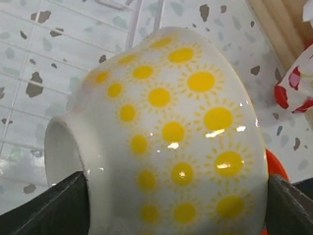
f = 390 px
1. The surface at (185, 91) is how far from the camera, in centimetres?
14.3 cm
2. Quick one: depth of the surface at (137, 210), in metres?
0.139 m
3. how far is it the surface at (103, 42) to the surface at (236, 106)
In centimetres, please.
29.2 cm
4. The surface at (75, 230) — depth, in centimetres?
12.5 cm
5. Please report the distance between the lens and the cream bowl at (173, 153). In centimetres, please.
13.5 cm
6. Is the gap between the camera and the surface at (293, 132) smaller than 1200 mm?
yes
